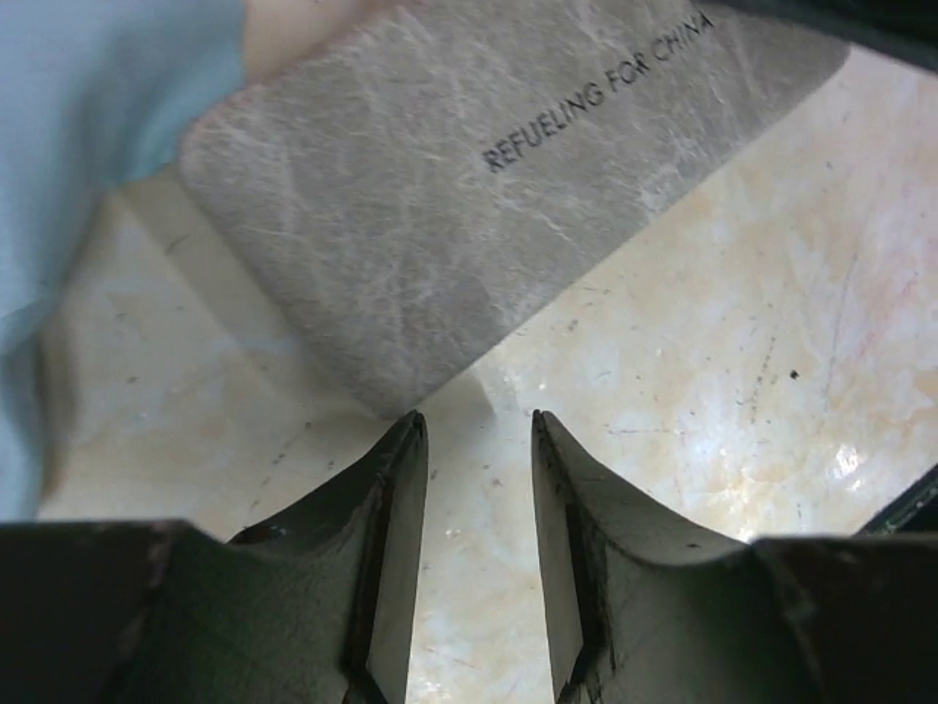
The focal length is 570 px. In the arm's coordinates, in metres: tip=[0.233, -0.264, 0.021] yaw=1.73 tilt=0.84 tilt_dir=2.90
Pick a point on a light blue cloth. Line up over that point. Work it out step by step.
Light blue cloth: at (106, 79)
Going straight down, the gripper lands at: (464, 417)
Error right in the image ≈ -0.077 m
Error up in the image ≈ 0.072 m
Image right, in the arm's axes = (cos(yaw), sin(yaw)) = (cos(1.73), sin(1.73)) = (-0.159, 0.987)
Image up, in the arm's axes = (-sin(yaw), cos(yaw)) = (-0.987, -0.159)
Move = error right × image right + error up × image up = -0.077 × (-0.159, 0.987) + 0.072 × (-0.987, -0.159) = (-0.059, -0.087) m
New position = tip + move = (0.233, -0.264) + (-0.059, -0.087) = (0.174, -0.351) m
Distance to move = √((-0.059)² + (-0.087)²) = 0.105 m
Already lined up (within 0.02 m)? 0.105 ≥ 0.02, so no
